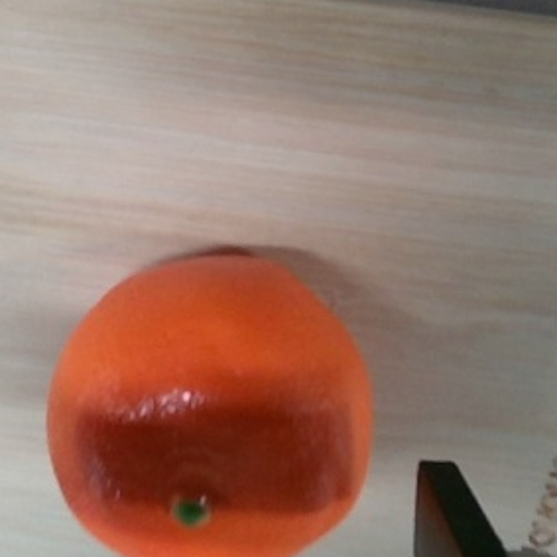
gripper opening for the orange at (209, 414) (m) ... 0.073
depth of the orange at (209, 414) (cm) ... 15.7
